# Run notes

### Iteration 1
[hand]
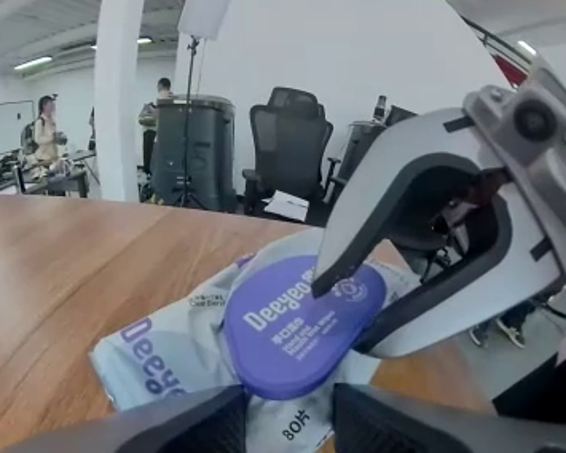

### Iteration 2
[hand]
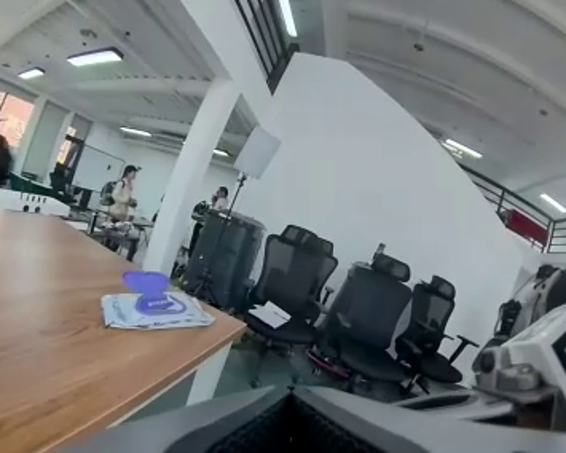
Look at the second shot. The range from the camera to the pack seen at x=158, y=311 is 43 centimeters.
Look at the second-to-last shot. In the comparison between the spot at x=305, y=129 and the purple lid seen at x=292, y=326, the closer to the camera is the purple lid seen at x=292, y=326.
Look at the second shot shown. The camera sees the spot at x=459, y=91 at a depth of 506 centimeters.
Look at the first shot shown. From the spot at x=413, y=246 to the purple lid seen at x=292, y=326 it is 143 centimeters.
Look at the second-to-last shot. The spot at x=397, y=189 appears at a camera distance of 9 centimeters.
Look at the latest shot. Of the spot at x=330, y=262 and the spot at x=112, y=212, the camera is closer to the spot at x=330, y=262.
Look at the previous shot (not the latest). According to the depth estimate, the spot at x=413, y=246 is 132 centimeters from the camera.
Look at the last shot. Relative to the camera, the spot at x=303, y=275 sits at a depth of 202 centimeters.
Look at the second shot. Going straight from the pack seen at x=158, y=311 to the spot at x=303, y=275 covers 167 centimeters.
